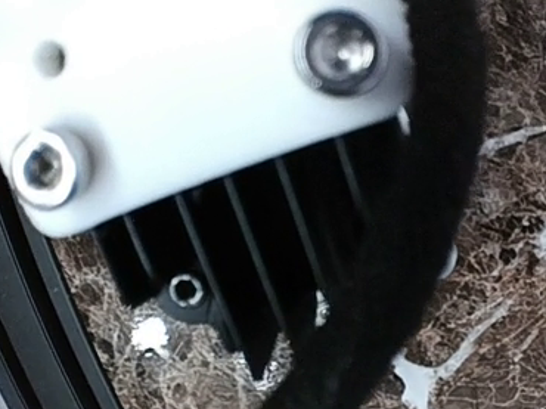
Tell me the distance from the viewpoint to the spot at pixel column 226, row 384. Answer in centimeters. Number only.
17.5
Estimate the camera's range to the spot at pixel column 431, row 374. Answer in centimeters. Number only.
16.4
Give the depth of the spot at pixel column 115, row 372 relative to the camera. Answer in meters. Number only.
0.181
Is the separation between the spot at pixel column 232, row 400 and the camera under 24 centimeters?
yep
